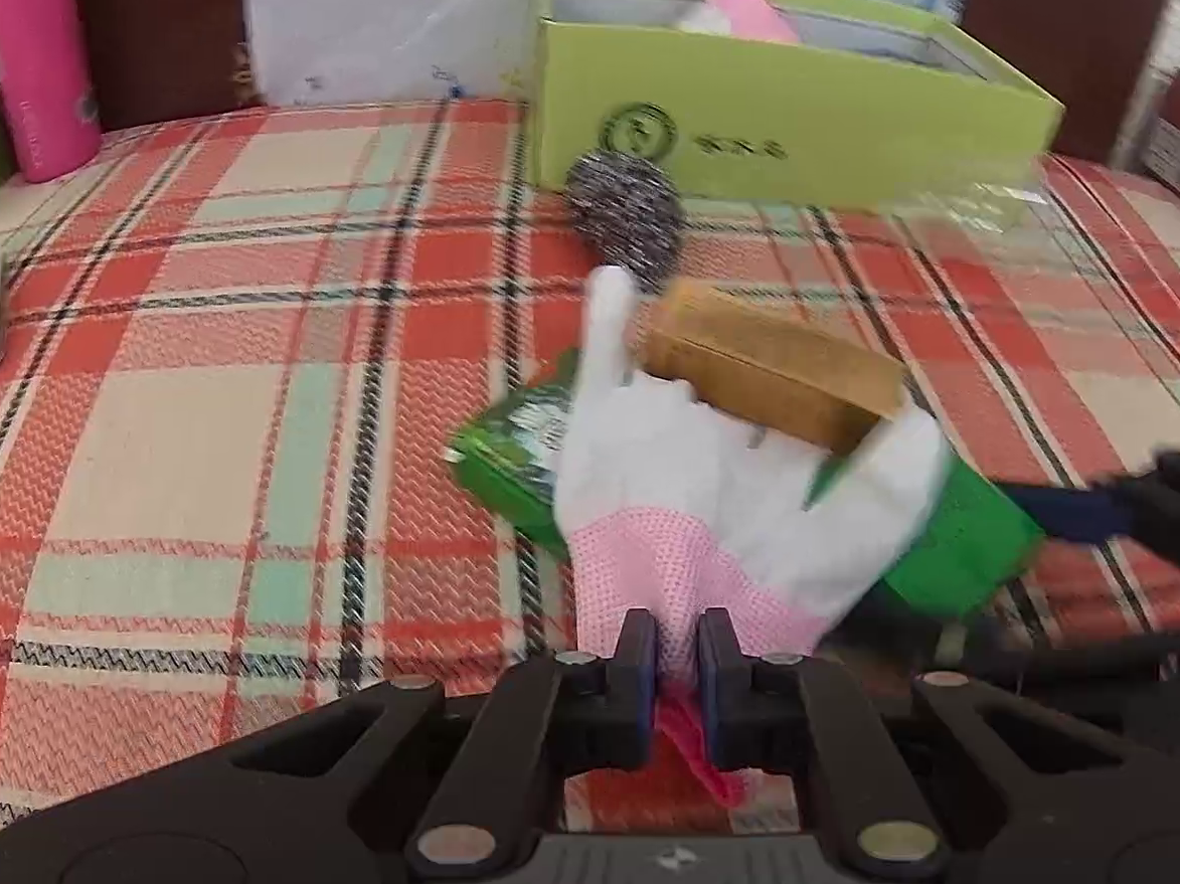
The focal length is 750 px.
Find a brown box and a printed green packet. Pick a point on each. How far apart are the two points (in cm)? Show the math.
Brown box: at (766, 369), depth ≈ 22.2 cm
Printed green packet: at (978, 542), depth ≈ 20.8 cm
Offset in the image plane ≈ 8.1 cm
Depth offset = 22.2 − 20.8 = 1.4 cm
Distance = √(offset in the image plane² + depth offset²) = √(8.1² + 1.4²) = 8.2 cm
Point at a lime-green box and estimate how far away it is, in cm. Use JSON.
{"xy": [888, 106], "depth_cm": 33.2}
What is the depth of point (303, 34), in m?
0.382
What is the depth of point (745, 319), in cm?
23.2
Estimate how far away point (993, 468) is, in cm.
26.5
